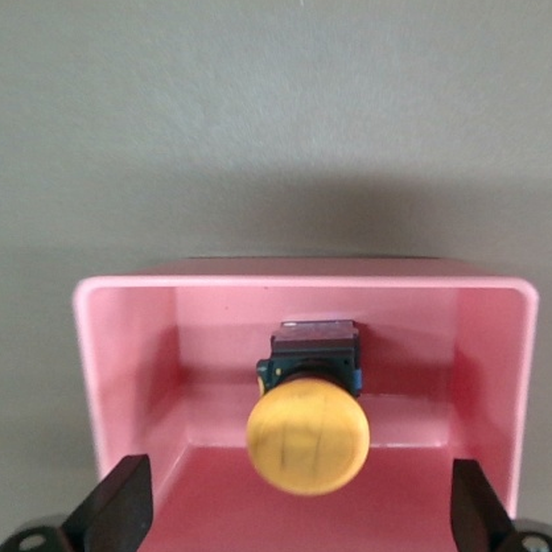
Centering the claw on the yellow button means moving it 0.1 centimetres to the right and 1.6 centimetres up.
To line up with the pink box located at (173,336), the gripper must shift left.
In the eye-in-hand camera, the up/down gap between the gripper's aim and the pink box is 2.9 centimetres up.
